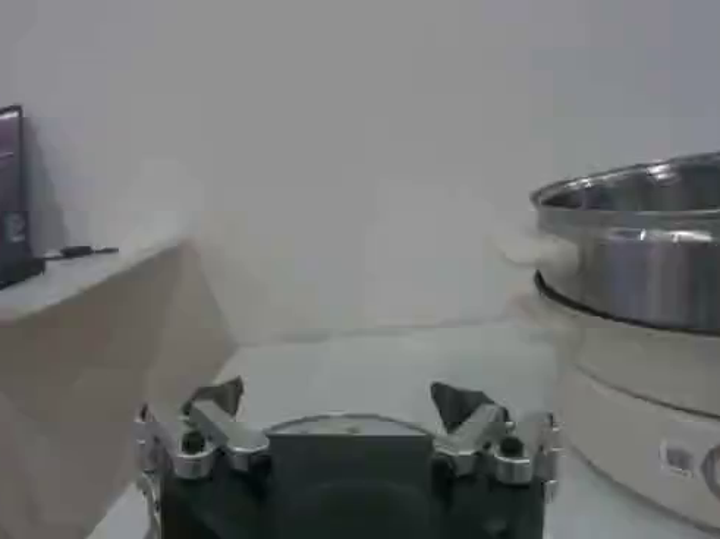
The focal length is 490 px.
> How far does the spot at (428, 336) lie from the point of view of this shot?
From where the picture was taken, the spot at (428, 336) is about 73.5 cm away.
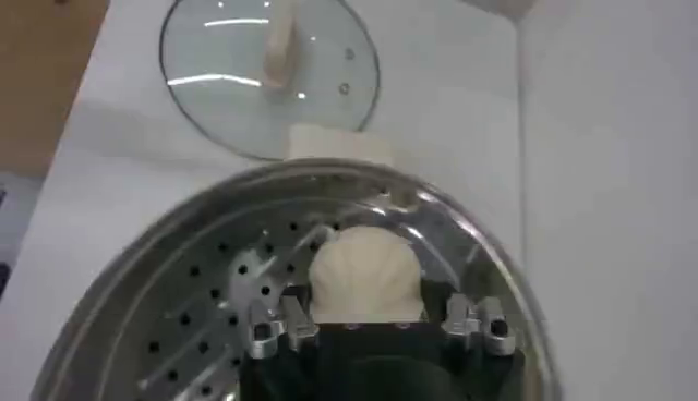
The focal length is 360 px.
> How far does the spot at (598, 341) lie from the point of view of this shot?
From where the picture was taken, the spot at (598, 341) is about 40.1 cm away.
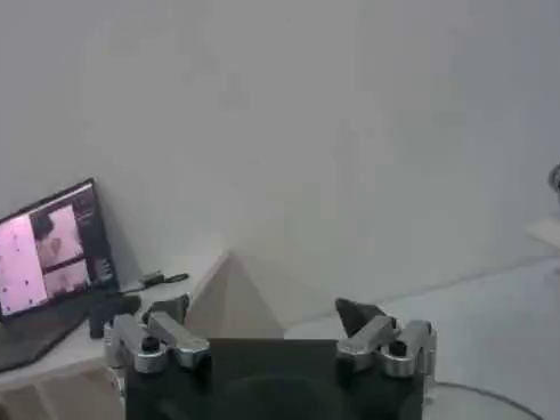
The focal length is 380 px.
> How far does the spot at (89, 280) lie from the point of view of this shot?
From where the picture was taken, the spot at (89, 280) is about 79.8 cm away.
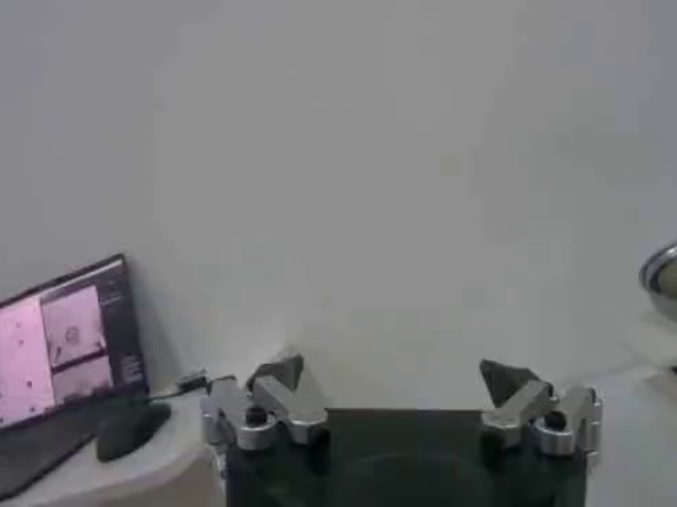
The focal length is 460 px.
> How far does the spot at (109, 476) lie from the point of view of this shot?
From where the picture was taken, the spot at (109, 476) is about 50.7 cm away.
